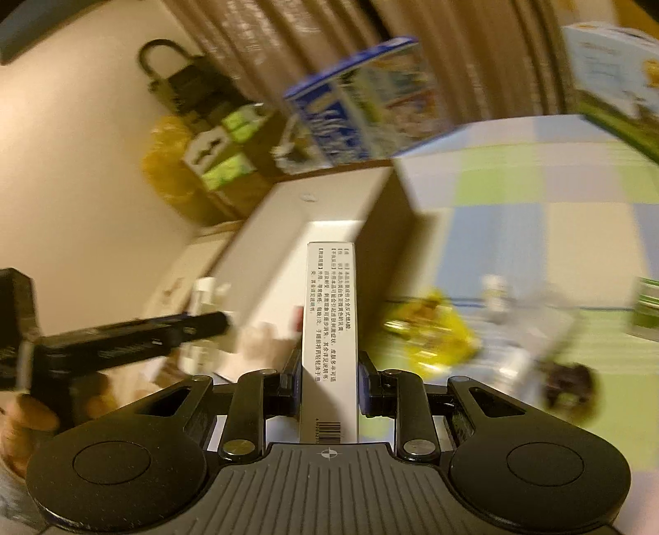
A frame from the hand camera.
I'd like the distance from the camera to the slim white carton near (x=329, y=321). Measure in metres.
0.131 metres
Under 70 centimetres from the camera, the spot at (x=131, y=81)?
no
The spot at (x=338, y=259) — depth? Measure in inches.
5.7 inches
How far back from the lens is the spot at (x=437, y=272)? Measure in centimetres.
38.6 centimetres
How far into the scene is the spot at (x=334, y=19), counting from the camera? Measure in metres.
1.063 metres
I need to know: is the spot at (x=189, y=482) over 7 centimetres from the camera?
no
